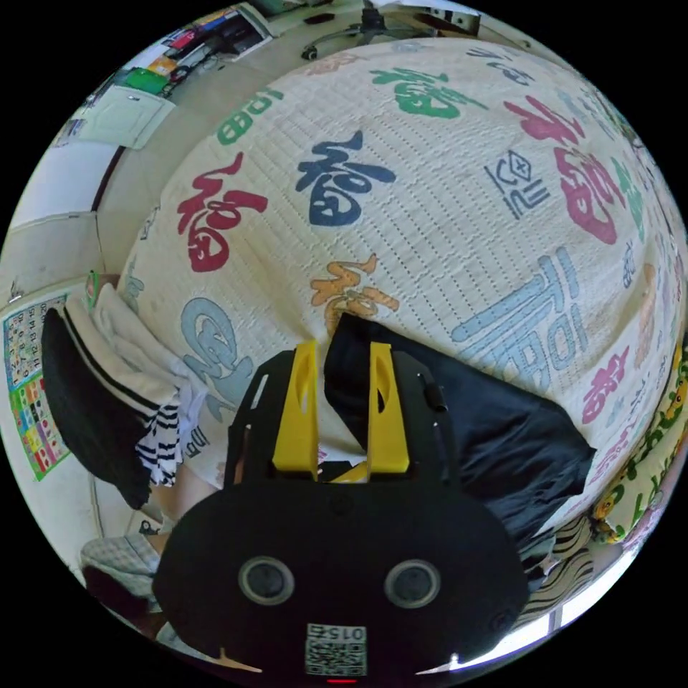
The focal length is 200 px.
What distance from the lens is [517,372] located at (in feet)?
0.413

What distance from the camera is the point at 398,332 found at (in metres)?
0.132

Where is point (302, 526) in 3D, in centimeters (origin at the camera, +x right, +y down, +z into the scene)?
(-1.1, 4.5, 3.9)

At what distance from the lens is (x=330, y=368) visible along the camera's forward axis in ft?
0.499

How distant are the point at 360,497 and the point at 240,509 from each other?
0.111ft

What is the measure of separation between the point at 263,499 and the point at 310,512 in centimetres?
1.4

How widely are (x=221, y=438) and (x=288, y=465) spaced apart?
23.6 cm

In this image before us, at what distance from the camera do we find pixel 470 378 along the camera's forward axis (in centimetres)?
13.4

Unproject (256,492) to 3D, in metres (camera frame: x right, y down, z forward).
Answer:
(-0.026, 0.040, 0.045)

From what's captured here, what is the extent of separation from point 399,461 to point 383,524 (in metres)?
0.023

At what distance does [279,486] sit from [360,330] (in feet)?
0.348

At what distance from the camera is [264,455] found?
60 millimetres

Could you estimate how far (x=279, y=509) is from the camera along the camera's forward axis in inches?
1.66

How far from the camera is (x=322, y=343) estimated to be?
147mm

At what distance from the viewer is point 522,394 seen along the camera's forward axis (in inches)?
5.06

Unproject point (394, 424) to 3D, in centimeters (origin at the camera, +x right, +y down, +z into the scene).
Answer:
(1.8, 2.8, 7.1)

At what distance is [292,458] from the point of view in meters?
0.060
